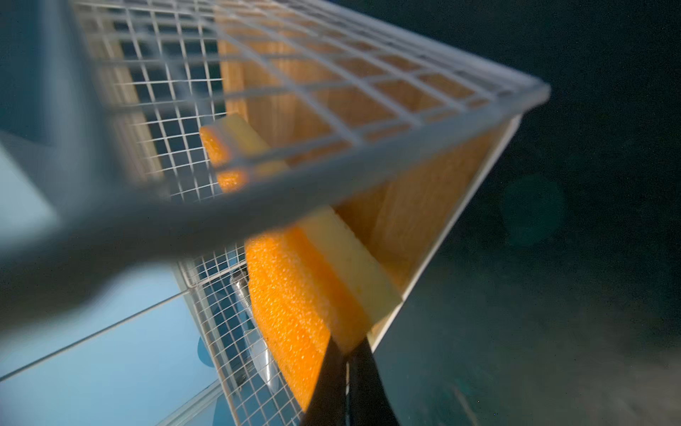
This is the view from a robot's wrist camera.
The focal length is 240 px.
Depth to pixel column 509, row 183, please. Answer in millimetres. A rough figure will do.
69 millimetres.
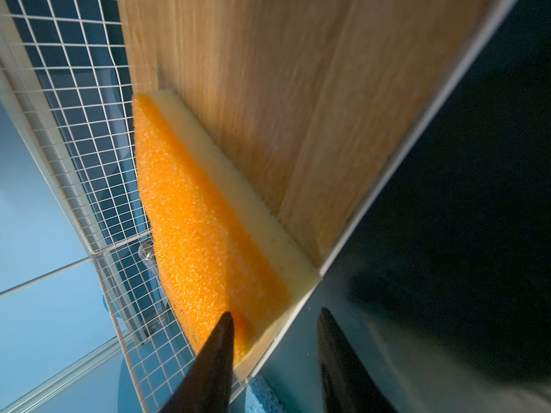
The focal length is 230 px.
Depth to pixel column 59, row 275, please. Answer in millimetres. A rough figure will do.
434 millimetres.
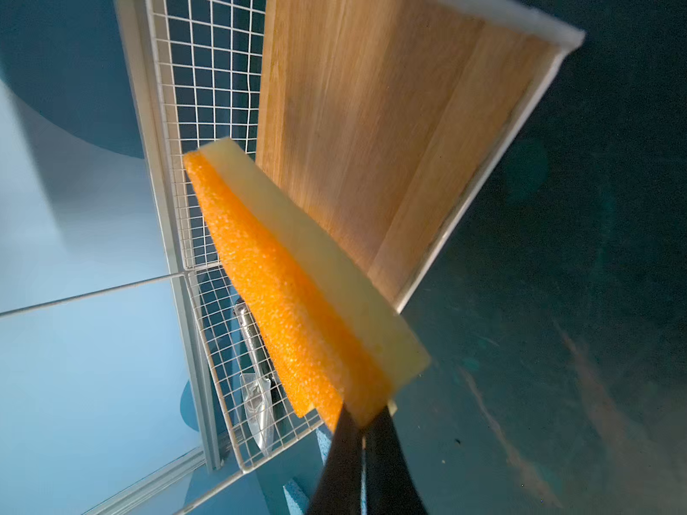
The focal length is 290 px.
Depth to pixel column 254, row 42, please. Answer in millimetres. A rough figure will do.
215 millimetres.
